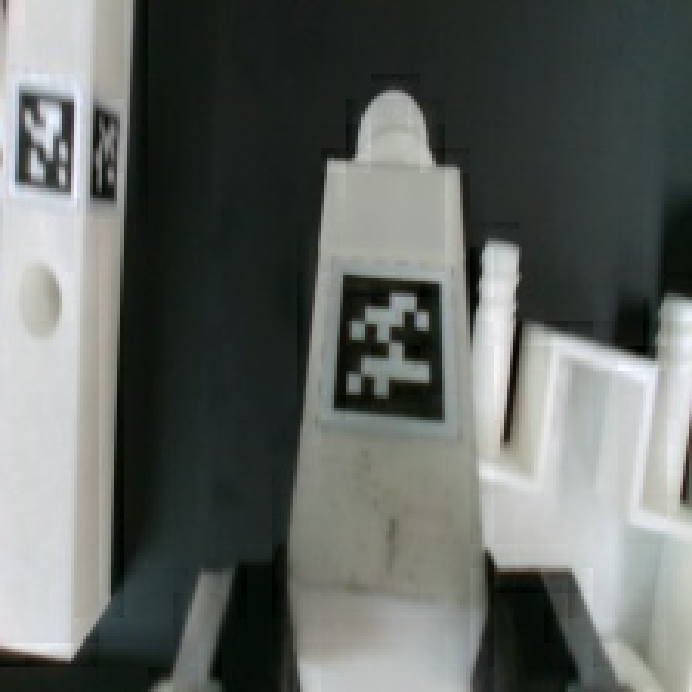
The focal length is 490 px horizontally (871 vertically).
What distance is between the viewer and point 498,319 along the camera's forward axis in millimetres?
186

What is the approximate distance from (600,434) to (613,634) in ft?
0.16

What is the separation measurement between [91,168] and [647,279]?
0.710 feet

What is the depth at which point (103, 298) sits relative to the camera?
0.19m

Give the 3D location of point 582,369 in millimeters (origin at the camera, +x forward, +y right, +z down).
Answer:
(203, 96, 7)

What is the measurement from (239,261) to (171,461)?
5.6 cm

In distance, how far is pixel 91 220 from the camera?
6.93 inches

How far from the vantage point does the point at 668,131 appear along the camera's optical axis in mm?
198

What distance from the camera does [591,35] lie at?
0.20m

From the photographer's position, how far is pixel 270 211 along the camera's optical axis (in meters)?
0.20

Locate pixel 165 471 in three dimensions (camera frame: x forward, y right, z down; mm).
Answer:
(206, -78, 31)

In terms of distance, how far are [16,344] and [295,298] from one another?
0.328ft

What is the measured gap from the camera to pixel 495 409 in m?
0.19

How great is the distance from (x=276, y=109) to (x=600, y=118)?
0.431 feet

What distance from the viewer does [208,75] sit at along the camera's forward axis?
19.8 cm

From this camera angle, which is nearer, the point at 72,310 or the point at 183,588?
the point at 72,310

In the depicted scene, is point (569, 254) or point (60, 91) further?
point (569, 254)

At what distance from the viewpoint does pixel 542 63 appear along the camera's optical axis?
0.20 m

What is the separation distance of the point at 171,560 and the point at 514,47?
18.6cm

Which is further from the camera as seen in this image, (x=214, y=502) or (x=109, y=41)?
(x=214, y=502)

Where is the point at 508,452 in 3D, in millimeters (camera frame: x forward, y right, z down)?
(197, 63, 25)
